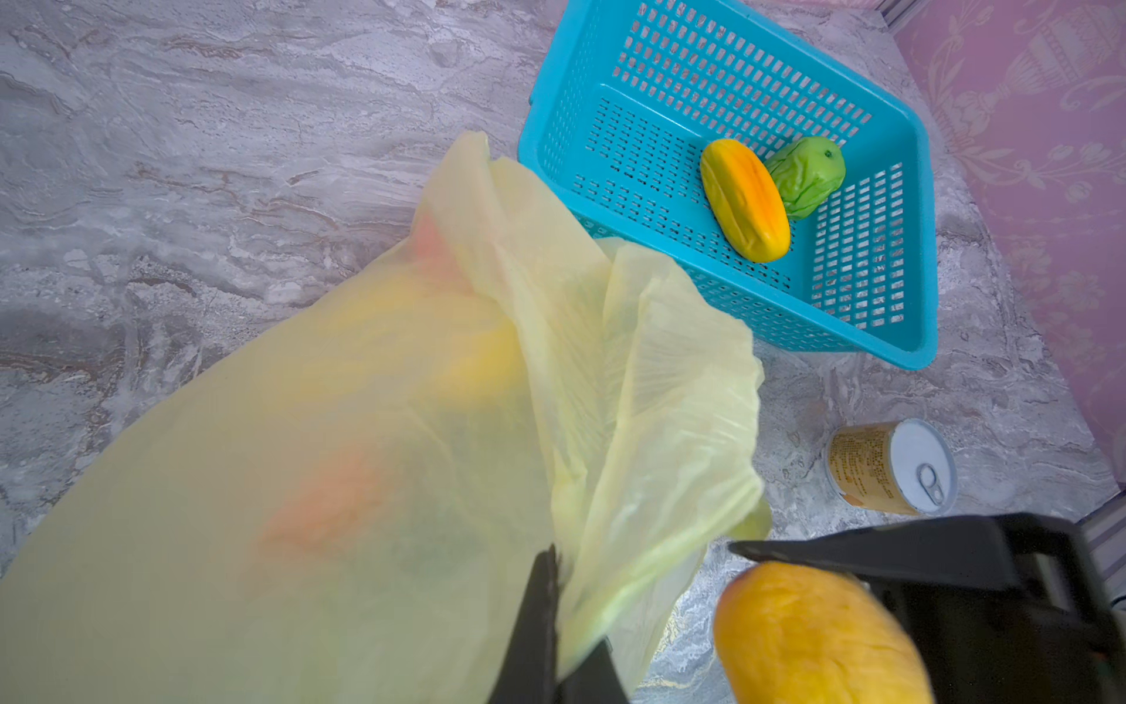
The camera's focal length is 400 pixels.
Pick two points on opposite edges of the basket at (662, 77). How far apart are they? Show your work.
Real span: about 35.7 cm
Edges: (550, 48), (936, 283)
Span in the image = sqrt((936 - 550)^2 + (283 - 48)^2) = 452 px
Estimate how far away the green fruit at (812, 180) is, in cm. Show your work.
Real span: about 6.2 cm
Edges: (795, 142), (822, 202)
Span in the image = sqrt((822 - 795)^2 + (202 - 142)^2) = 66 px
Depth = focal length * real span / span in the image = 400 * 6.2 / 66 = 37.6 cm
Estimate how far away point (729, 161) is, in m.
0.38
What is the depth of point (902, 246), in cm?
35.3
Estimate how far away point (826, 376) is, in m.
0.41
